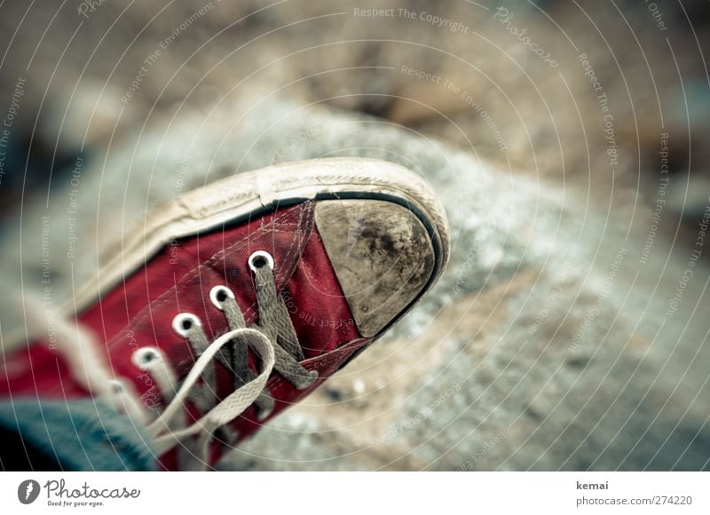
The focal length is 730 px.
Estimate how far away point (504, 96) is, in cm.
39.1
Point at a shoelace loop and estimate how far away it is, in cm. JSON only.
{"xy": [232, 359], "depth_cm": 37.8}
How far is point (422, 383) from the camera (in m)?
0.420
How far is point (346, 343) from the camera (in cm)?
39.1
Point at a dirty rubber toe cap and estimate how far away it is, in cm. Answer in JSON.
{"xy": [375, 257], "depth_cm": 37.8}
